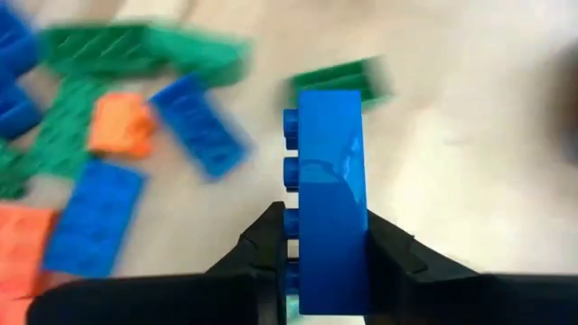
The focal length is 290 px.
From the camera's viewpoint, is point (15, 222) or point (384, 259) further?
point (15, 222)

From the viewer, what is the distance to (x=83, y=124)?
6.80 inches

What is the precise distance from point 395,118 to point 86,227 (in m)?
0.214

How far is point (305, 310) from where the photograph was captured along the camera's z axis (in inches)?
2.95

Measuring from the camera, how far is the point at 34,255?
0.507 feet

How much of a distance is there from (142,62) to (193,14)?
0.060 meters

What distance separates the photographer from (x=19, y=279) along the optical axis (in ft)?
0.497

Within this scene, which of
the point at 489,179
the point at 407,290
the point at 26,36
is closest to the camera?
the point at 407,290

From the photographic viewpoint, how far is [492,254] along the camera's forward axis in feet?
0.694

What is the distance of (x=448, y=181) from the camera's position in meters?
0.218

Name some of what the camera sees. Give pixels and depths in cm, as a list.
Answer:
- blue brick (330, 195): 8.1 cm

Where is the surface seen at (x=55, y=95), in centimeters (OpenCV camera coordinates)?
(-14.2, -4.2, 17.5)

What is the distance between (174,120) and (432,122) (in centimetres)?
18.8

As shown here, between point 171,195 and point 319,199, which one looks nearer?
point 319,199

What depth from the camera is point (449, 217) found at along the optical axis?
8.37 inches

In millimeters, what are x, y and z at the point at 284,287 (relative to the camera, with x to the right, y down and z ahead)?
(-1, 35, 82)

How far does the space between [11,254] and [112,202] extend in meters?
0.055

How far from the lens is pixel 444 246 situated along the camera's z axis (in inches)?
8.17
